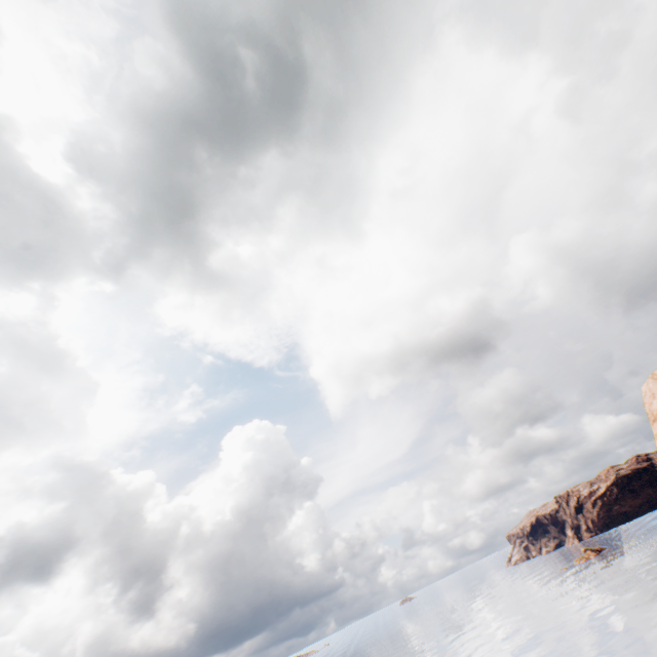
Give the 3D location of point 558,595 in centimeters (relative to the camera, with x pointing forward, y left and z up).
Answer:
(6344, -4451, -5164)

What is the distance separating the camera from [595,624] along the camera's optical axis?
1645 inches

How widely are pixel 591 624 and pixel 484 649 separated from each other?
20.5 m

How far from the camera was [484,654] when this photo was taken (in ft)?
169

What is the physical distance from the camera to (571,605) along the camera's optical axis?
54.2 m

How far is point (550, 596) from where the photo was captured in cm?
6569

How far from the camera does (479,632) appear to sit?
65500mm

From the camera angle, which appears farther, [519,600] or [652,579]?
[519,600]

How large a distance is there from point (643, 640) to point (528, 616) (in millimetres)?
35516

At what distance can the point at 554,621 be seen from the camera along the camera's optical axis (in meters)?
50.3

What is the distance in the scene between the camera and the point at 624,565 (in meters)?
61.9

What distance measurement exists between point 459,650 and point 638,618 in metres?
36.4

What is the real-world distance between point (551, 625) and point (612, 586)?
13411 mm

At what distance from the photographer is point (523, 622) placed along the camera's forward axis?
5794 centimetres

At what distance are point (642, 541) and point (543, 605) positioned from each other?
31703 mm

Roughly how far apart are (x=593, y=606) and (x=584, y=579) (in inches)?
911

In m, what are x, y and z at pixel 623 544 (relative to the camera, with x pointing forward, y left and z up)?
(79.88, -71.76, -52.54)

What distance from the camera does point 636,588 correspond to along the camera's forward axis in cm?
4691

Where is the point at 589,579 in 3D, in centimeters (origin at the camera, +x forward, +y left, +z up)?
(6412, -5100, -4900)
